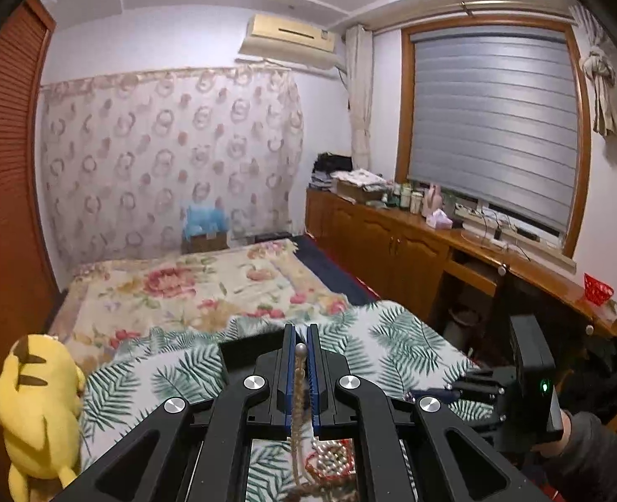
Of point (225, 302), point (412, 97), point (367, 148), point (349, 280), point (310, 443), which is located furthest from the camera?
point (367, 148)

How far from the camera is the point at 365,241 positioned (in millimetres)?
1881

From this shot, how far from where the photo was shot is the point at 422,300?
148.8cm

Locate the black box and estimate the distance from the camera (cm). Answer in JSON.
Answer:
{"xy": [239, 347], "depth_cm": 37.2}

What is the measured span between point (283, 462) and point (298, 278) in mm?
1037

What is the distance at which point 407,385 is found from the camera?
1.203ft

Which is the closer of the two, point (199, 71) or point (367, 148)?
point (199, 71)

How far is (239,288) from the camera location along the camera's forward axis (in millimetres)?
1138

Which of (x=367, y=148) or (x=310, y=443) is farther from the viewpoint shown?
(x=367, y=148)

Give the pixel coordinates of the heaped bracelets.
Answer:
(328,464)

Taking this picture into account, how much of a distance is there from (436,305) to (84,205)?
104.77 inches

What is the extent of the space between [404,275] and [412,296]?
150mm

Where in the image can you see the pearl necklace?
(300, 385)

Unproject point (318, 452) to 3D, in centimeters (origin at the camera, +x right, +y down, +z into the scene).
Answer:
(1.4, 25.6, 25.4)

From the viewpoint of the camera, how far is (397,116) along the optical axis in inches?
74.48

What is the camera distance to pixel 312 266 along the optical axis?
4.588 ft

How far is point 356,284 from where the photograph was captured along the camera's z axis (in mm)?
1234

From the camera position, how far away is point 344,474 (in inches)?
8.14

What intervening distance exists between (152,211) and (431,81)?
2490mm

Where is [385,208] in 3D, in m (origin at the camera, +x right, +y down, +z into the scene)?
(0.577, -0.324, 1.849)
